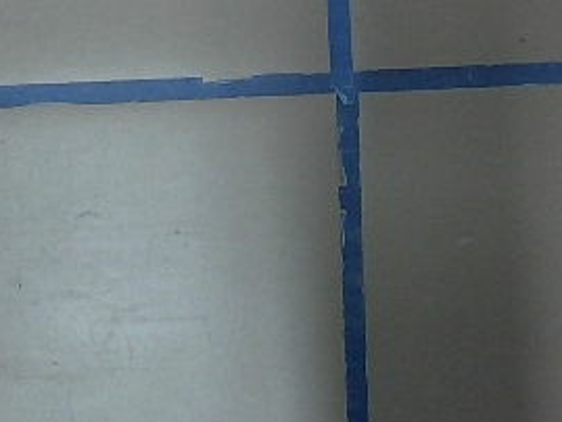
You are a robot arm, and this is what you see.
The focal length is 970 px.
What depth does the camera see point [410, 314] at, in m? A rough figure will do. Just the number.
0.45
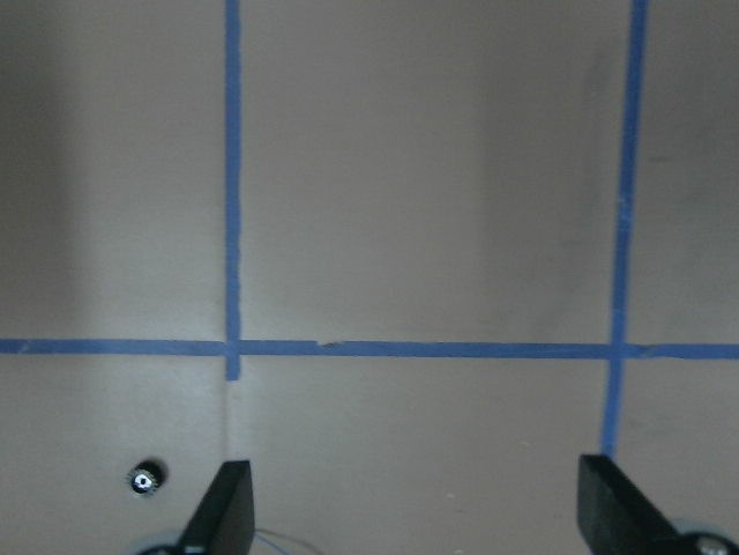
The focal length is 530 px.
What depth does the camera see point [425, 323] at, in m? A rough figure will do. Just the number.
0.34
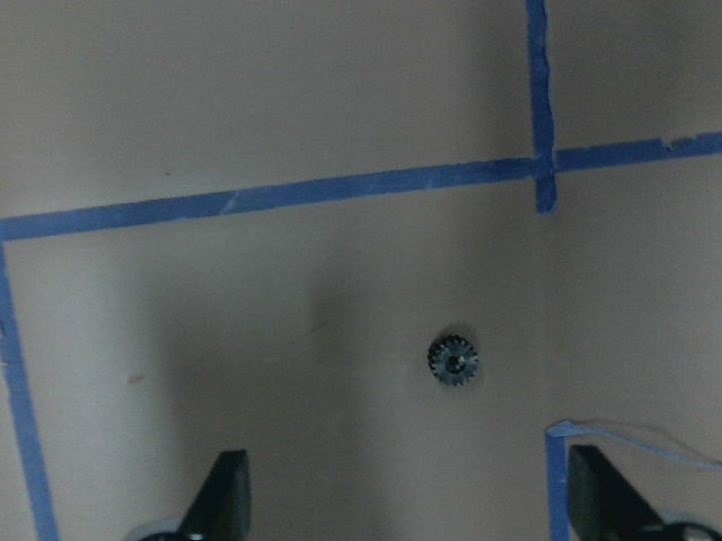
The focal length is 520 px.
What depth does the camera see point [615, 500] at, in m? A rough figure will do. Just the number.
0.12
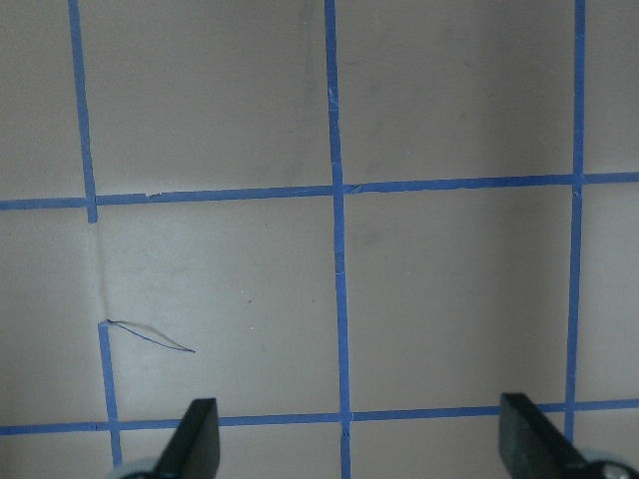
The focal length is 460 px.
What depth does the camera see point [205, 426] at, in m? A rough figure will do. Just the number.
0.13
